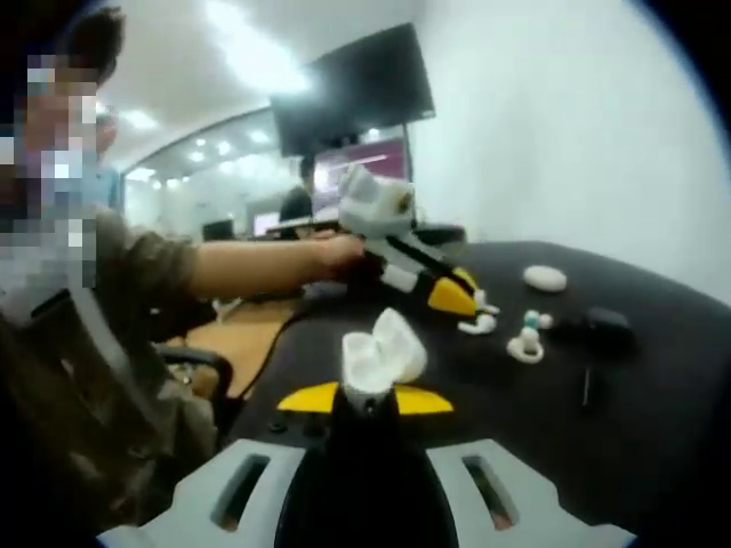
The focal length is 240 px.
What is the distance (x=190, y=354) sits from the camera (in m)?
0.418

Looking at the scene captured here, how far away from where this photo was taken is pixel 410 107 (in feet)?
1.801

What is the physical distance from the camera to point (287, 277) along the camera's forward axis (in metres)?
0.300

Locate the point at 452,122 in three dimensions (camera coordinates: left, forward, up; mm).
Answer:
(-499, 1124, 869)

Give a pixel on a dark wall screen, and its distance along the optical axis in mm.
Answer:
(354, 85), 603 mm

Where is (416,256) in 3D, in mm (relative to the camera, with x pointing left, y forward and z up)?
(-59, 276, 21)

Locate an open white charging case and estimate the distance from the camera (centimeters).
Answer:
[385, 348], 12.0 centimeters

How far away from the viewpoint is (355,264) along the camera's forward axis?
0.275 meters

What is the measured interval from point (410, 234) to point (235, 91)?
10.130 ft

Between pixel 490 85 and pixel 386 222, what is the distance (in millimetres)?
1004

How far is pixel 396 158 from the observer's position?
68.5cm

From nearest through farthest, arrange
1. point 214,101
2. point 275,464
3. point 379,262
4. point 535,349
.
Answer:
1. point 275,464
2. point 535,349
3. point 379,262
4. point 214,101

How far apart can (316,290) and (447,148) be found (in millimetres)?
1362

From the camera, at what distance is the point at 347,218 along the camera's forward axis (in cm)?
25.6

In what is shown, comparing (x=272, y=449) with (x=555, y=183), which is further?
(x=555, y=183)

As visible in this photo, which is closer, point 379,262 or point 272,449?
point 272,449

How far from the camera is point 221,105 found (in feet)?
6.533

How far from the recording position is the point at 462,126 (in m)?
1.044

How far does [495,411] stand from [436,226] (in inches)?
54.60
